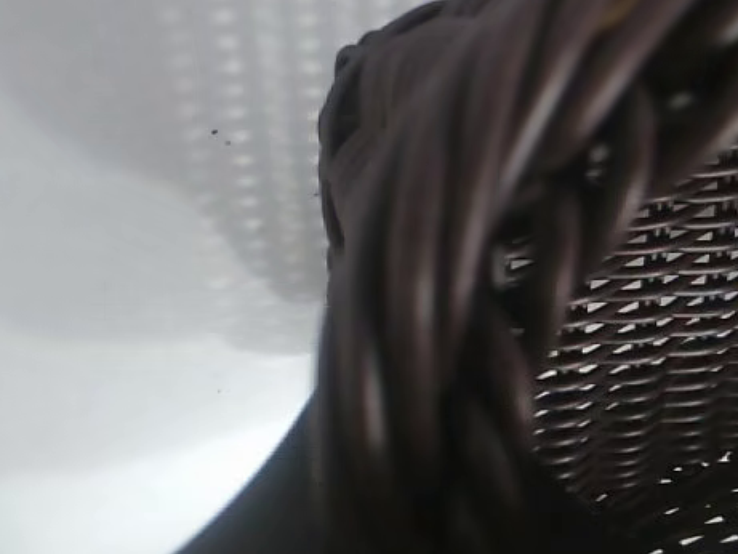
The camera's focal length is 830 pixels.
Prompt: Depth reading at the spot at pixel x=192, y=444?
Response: roughly 23.7 centimeters

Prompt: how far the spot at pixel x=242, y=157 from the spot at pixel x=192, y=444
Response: roughly 8.3 centimeters

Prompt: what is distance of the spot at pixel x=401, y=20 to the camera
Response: roughly 20.6 centimeters

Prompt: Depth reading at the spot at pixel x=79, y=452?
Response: roughly 22.7 centimeters

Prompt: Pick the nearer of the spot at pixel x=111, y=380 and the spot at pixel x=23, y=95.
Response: the spot at pixel x=23, y=95

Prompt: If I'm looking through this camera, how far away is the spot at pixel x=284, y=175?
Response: roughly 21.6 centimeters

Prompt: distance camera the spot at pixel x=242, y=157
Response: roughly 21.1 centimeters

